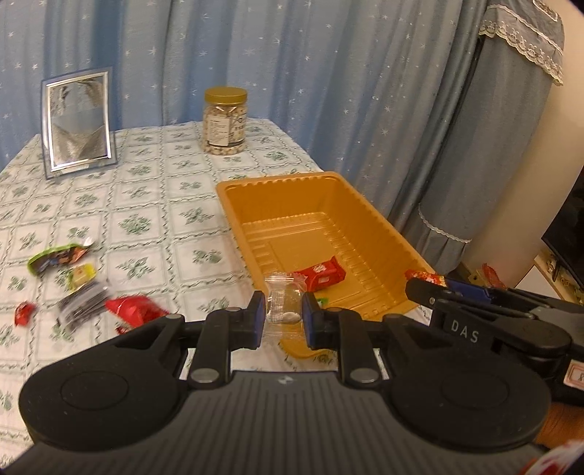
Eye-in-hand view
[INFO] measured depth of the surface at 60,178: 424 millimeters
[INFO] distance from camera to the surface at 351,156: 1194 millimeters
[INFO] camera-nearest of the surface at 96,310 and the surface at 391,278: The surface at 96,310
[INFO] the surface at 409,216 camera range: 1408 millimeters
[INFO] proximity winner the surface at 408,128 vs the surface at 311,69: The surface at 311,69
